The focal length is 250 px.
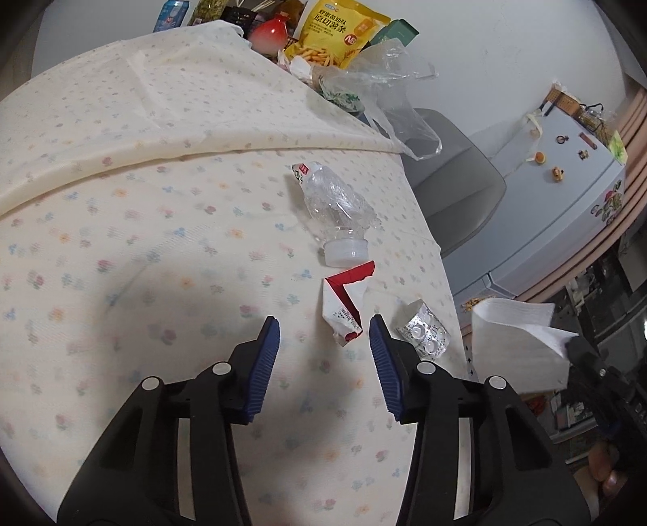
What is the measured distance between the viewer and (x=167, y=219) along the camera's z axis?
13.3 cm

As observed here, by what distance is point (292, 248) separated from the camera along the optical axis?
0.178m

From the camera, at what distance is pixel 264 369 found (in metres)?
0.089

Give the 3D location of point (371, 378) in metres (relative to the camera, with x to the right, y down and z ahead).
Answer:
(0.032, 0.080, 0.151)

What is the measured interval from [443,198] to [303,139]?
53.5cm

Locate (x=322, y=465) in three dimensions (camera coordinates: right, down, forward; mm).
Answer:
(-1, 112, 101)

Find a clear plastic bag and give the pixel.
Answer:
(387,93)

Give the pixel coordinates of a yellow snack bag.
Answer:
[335,32]

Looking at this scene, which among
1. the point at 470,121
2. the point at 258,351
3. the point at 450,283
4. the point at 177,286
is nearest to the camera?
the point at 258,351

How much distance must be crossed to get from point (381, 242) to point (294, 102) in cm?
29.0

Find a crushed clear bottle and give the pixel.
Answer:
(335, 206)

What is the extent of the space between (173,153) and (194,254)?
8.9cm

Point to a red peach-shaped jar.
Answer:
(268, 30)

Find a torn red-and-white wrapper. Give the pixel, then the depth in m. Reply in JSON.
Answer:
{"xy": [342, 302], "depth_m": 0.167}

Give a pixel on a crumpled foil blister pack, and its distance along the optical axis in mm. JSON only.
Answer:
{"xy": [423, 333], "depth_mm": 176}

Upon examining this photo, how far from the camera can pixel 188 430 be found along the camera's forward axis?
8.1cm

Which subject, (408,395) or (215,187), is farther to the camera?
(215,187)

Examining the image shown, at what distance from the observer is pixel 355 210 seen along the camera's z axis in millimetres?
191

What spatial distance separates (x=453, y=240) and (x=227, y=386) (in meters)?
0.629

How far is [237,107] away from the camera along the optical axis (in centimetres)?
25.3

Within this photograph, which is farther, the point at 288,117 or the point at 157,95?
the point at 288,117

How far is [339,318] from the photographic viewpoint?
0.509 ft

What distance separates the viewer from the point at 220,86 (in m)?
0.268
